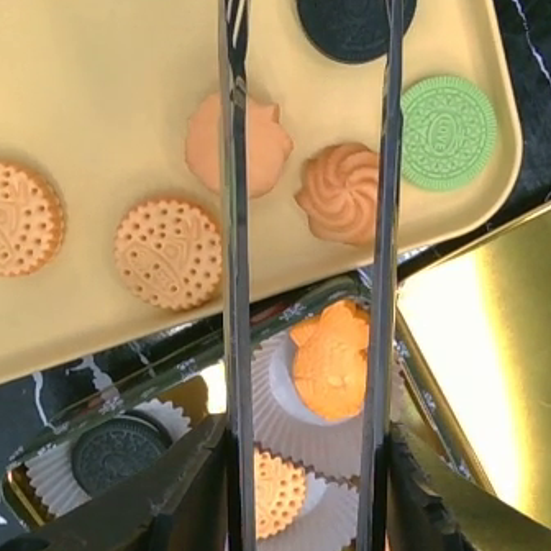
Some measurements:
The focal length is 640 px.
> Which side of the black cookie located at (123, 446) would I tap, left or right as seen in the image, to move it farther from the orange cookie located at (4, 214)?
left
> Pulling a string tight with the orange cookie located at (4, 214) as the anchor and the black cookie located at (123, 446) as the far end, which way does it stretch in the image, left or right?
right
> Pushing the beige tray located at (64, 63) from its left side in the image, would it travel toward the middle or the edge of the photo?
the middle
